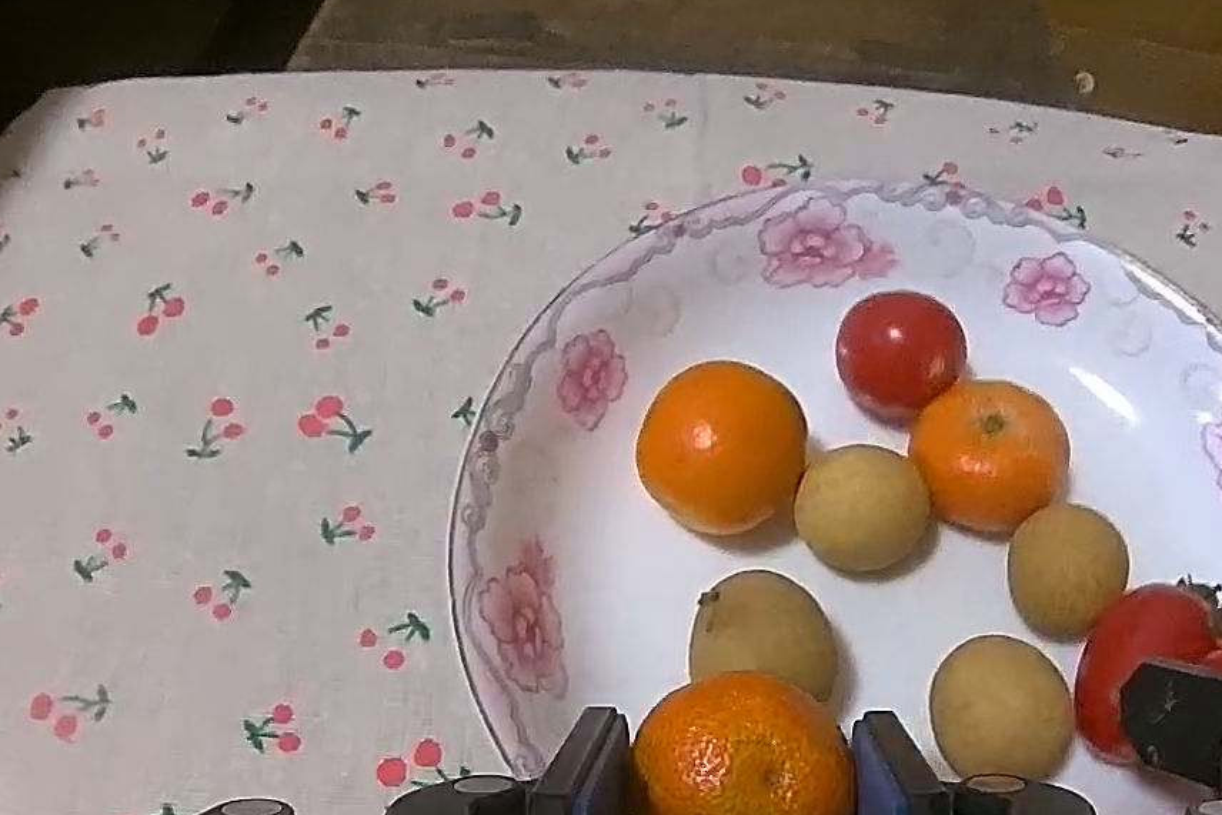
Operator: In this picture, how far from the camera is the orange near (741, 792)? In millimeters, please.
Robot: Maybe 140 mm.
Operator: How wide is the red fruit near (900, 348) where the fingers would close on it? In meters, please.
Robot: It's about 0.028 m across.
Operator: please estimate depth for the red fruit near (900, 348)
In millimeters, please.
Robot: The red fruit near (900, 348) sits about 229 mm away.
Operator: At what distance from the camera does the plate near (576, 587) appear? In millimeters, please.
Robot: It's about 208 mm away.
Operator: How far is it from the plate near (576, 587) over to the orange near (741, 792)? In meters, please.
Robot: About 0.079 m.
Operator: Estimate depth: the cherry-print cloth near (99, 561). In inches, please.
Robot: It's 8.3 in away.
